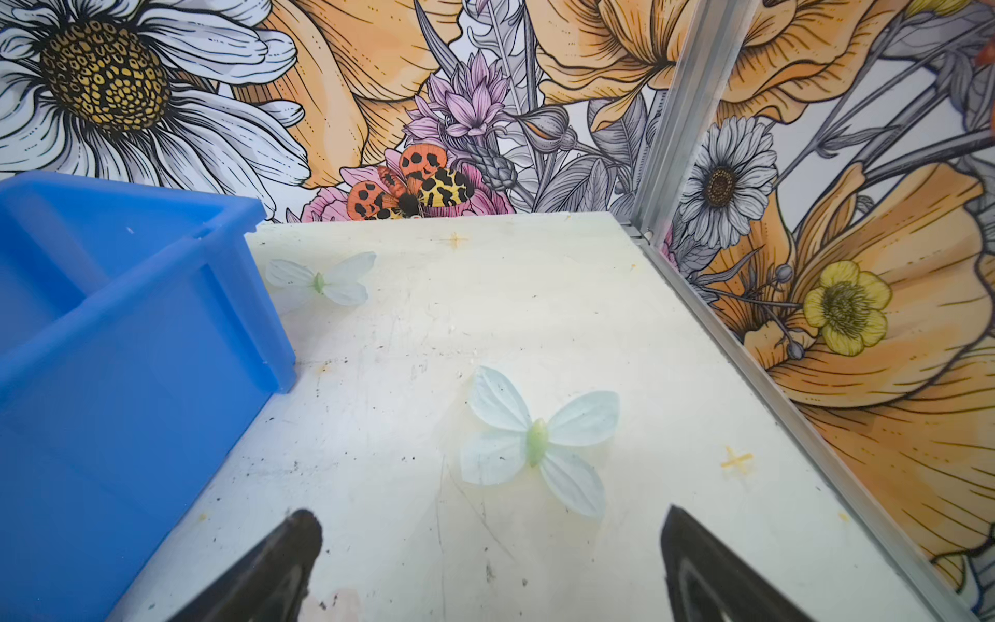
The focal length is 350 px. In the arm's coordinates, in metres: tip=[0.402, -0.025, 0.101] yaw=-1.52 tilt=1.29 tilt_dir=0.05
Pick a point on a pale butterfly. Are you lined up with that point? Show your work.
Pale butterfly: pixel (526, 441)
Where the gripper would land if lowered vertically: (481, 605)
Error right in the image ≈ 0.027 m
Error up in the image ≈ 0.078 m
Image right, in the arm's axes = (cos(yaw), sin(yaw)) = (cos(-1.52), sin(-1.52)) = (0.051, -0.999)
Image up, in the arm's axes = (-sin(yaw), cos(yaw)) = (0.999, 0.051)
Move = error right × image right + error up × image up = 0.027 × (0.051, -0.999) + 0.078 × (0.999, 0.051) = (0.079, -0.023) m
New position = tip + move = (0.402, -0.025) + (0.079, -0.023) = (0.481, -0.048) m
Length of the move = √(0.079² + (-0.023)²) = 0.082 m
Lined up (within 0.02 m)? 0.082 ≥ 0.02, so no
